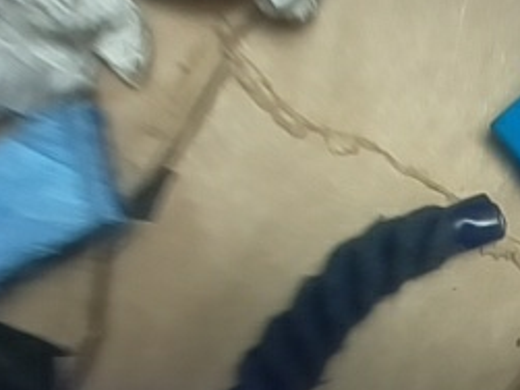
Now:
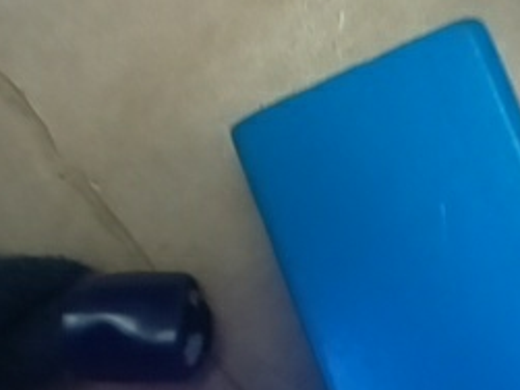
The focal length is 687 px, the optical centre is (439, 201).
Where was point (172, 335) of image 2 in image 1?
[491, 218]
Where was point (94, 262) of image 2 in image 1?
[435, 206]
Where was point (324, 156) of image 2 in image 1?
out of view
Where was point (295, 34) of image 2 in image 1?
[483, 72]
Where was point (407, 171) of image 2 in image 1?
out of view
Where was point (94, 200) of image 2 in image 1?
[425, 178]
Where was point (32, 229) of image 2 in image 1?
[403, 201]
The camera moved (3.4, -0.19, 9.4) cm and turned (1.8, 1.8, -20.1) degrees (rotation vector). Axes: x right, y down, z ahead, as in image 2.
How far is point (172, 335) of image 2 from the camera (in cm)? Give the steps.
In image 1: (491, 218)
Lens distortion: small
Corrected for the turn = (491, 218) rotated by (-1.8, -1.8, 20.1) degrees = (457, 252)
Shift in x = 457 - 172 = 285 px
Pixels from centre = 457 - 439 = 18 px
Depth = (focal length * move right - pixels from centre * move ahead) / shift = (687 * 3.4 - 18 * 9.4) / 285 = (2335.8 - 169.2) / 285 = 2166.6 / 285 = 7.6 cm
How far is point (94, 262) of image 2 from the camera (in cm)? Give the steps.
In image 1: (435, 206)
Lens distortion: too large to triangulate
Depth by eye: about 8.2 cm
